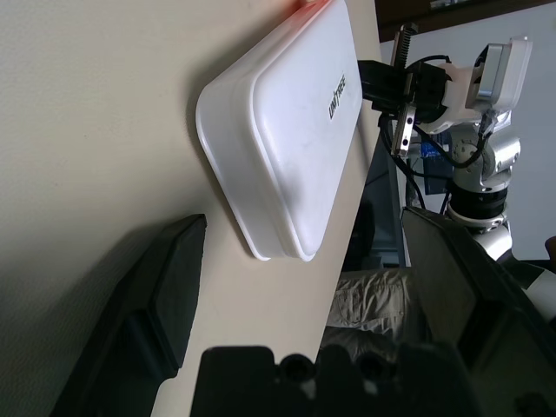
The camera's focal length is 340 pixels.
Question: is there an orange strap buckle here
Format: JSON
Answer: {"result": false}

